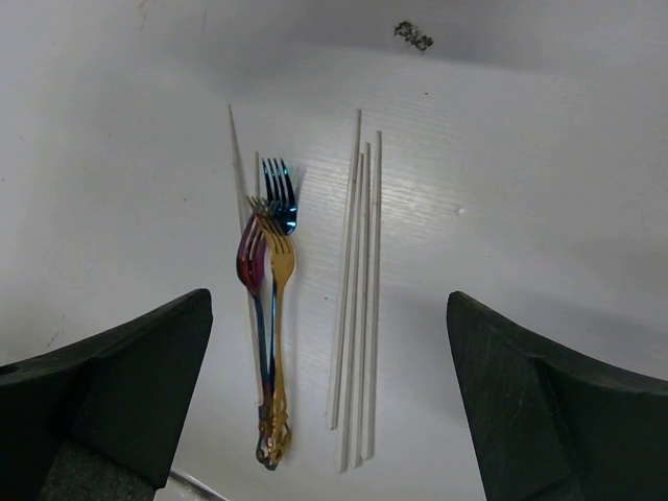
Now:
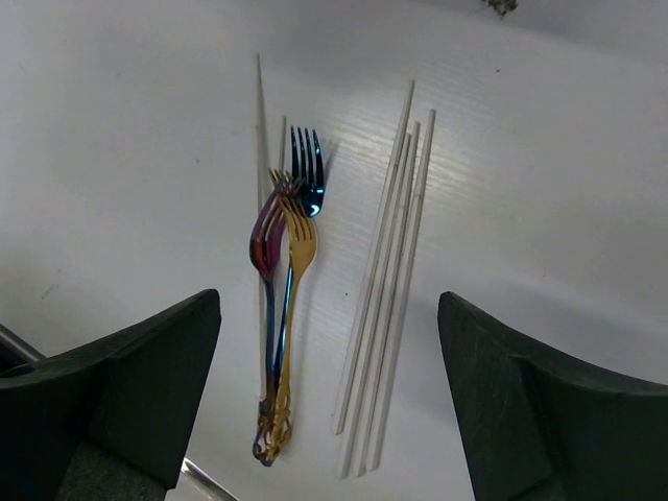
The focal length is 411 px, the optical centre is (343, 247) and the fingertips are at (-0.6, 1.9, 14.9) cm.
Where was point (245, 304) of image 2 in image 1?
[237, 318]
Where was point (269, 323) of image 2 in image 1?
[260, 333]
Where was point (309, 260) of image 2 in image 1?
[290, 271]
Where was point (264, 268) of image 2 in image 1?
[251, 284]
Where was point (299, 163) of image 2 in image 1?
[272, 189]
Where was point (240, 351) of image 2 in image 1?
[237, 364]
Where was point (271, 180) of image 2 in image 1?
[250, 206]
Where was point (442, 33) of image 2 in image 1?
[377, 70]
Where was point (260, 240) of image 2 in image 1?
[245, 259]
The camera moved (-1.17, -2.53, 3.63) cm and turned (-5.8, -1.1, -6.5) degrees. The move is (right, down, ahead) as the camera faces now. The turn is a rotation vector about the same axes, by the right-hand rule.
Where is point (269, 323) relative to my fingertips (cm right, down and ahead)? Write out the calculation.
Match in image 1: (260, 333)
Lens distortion: small
Corrected for the turn = (260, 333) rotated by (5.8, 1.1, 6.5) degrees = (263, 281)
Shift in y = 281 − 323 = -42 px
Pixels from centre = 281 − 247 = 34 px
Depth = (focal length × move down − pixels from centre × move ahead) / shift = (411 × (-2.53) − 34 × 3.63) / (-42) = (-1039.83 − 123.42) / (-42) = -1163.25 / (-42) = 27.7 cm
Right of the camera = (x − centre x) × depth / focal length = (269 − 343) × 27.7 / 411 = -5.0 cm
Down from the camera = (y − centre y) × depth / focal length = (323 − 247) × 27.7 / 411 = 5.1 cm
Offset = (right, down, depth) − fingertips = (-5.0, 5.1, 27.7) − (-0.6, 1.9, 14.9) = (-4.4, 3.2, 12.8) cm
Between the fingers? no
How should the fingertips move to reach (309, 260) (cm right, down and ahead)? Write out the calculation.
Match in image 1: (290, 271)
Lens distortion: small
Corrected for the turn = (290, 271) rotated by (5.8, 1.1, 6.5) degrees = (298, 224)
Shift in y = 224 − 260 = -36 px
Pixels from centre = 224 − 247 = -23 px
Depth = (focal length × move down − pixels from centre × move ahead) / shift = (411 × (-2.53) − (-23) × 3.63) / (-36) = (-1039.83 − (-83.49)) / (-36) = -956.34 / (-36) = 26.6 cm
Right of the camera = (x − centre x) × depth / focal length = (309 − 343) × 26.6 / 411 = -2.2 cm
Down from the camera = (y − centre y) × depth / focal length = (260 − 247) × 26.6 / 411 = 0.8 cm
Offset = (right, down, depth) − fingertips = (-2.2, 0.8, 26.6) − (-0.6, 1.9, 14.9) = (-1.6, -1.1, 11.7) cm
Between the fingers? no
